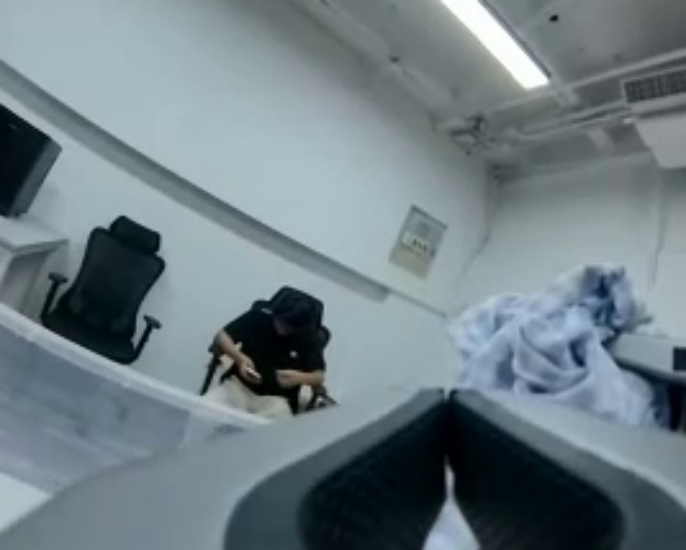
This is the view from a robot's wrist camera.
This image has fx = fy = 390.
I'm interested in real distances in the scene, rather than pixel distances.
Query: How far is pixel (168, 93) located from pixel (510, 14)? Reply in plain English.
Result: Going straight from pixel (168, 93) to pixel (510, 14) covers 2.40 m.
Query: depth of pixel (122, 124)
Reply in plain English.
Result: The depth of pixel (122, 124) is 2.44 m.
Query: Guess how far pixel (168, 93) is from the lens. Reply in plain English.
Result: The camera sees pixel (168, 93) at a depth of 2.50 m.
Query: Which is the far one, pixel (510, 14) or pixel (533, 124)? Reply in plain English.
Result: Out of pixel (510, 14) and pixel (533, 124), the one further from the camera is pixel (533, 124).
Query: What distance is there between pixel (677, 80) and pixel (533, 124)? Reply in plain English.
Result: Pixel (677, 80) and pixel (533, 124) sit about 1.37 m from each other.
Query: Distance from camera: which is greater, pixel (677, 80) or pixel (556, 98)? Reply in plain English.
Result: For pixel (677, 80) versus pixel (556, 98), the deeper object is pixel (556, 98).
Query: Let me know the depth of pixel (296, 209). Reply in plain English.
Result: Pixel (296, 209) sits 2.97 m from the camera.
